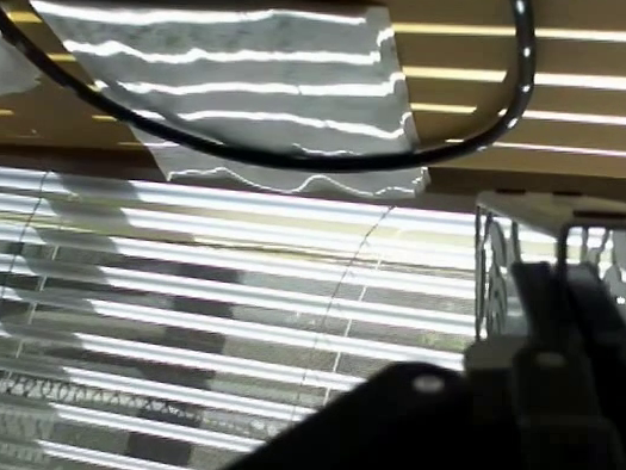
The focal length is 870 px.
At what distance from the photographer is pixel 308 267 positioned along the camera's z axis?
1.726 ft

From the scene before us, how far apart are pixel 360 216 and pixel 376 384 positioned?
403 mm

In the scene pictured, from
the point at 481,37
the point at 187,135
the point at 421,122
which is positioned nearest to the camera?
the point at 481,37

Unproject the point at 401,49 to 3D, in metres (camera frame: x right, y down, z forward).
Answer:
(0.041, -0.086, 0.399)

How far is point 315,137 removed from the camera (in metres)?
0.48

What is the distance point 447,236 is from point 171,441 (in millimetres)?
197

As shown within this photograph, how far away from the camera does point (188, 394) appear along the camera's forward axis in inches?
20.56

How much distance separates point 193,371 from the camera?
1.725ft

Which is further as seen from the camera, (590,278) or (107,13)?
(107,13)

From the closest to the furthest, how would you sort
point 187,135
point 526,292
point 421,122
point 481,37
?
point 526,292 → point 481,37 → point 421,122 → point 187,135

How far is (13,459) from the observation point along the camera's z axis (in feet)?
1.78

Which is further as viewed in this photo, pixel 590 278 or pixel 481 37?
pixel 481 37

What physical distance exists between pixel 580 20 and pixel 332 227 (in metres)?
0.22

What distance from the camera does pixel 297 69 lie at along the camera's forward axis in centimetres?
42.2

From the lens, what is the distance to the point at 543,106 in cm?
40.9

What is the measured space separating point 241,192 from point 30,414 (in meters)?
0.18

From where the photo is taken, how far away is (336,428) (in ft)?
0.36

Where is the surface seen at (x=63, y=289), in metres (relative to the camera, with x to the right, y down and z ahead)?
(-0.155, 0.034, 0.571)

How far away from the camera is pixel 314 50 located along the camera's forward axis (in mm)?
403

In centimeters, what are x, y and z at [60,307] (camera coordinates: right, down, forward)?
(-15.6, 4.5, 56.7)

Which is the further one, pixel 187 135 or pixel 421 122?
pixel 187 135

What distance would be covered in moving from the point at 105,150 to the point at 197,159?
7.7cm

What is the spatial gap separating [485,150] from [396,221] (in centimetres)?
8.0
